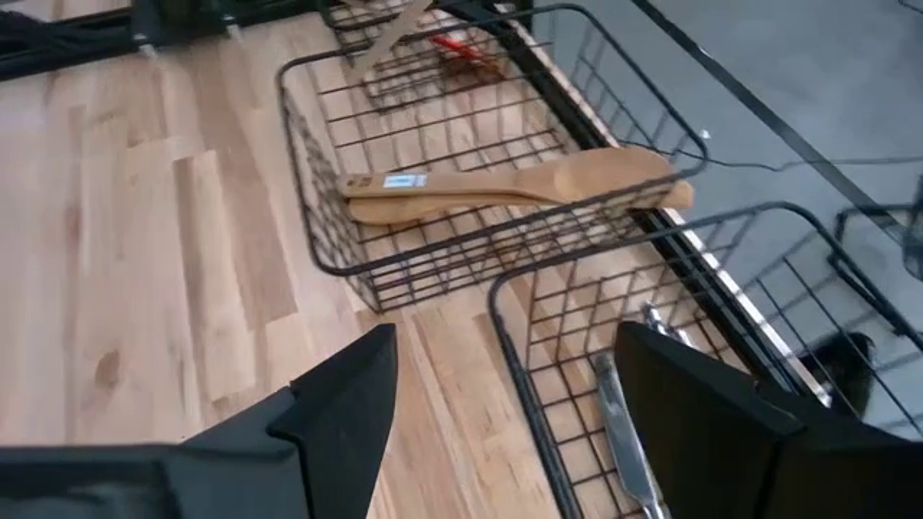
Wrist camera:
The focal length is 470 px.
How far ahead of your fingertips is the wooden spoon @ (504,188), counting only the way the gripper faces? Roughly 12 in.
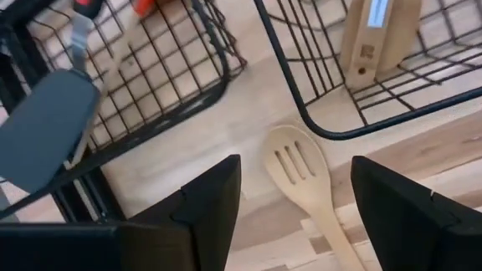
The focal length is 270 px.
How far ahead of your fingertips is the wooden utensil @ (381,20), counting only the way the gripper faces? Roughly 6 in.
